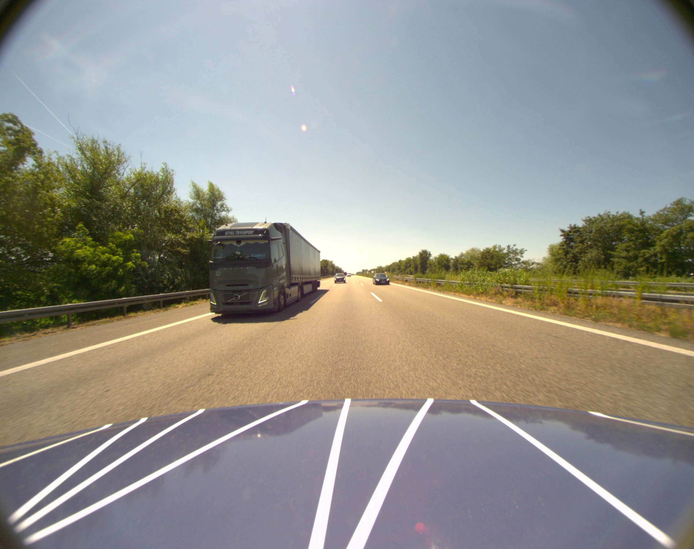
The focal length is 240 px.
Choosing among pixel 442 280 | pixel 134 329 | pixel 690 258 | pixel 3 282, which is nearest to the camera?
pixel 134 329

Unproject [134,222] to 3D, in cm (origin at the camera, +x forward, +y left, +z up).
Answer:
(1523, 1334, 343)

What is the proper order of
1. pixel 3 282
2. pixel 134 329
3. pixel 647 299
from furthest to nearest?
pixel 3 282
pixel 134 329
pixel 647 299

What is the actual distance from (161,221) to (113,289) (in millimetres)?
9051

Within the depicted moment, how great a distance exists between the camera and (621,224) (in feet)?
87.2

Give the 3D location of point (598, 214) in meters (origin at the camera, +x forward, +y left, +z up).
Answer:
(30.33, -31.08, 7.81)

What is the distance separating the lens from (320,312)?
10477mm

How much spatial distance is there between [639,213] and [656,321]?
3149cm

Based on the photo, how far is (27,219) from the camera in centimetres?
1082

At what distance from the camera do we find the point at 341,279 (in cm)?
3944

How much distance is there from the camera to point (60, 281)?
9992 millimetres

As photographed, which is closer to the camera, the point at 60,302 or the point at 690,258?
the point at 60,302

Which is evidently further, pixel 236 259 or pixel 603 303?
pixel 236 259

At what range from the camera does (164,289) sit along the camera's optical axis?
643 inches

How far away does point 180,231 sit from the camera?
19959mm

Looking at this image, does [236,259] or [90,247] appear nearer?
[236,259]

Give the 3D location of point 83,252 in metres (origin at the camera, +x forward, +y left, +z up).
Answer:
(11.01, 11.97, 1.12)

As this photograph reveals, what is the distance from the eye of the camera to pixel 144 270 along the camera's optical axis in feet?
50.9

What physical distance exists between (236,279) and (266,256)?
1.36 m

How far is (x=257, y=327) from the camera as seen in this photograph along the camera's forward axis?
26.0 ft

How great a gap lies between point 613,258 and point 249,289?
40.4 metres

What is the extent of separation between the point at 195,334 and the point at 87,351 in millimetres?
2200

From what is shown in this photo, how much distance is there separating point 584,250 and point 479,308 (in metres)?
33.3
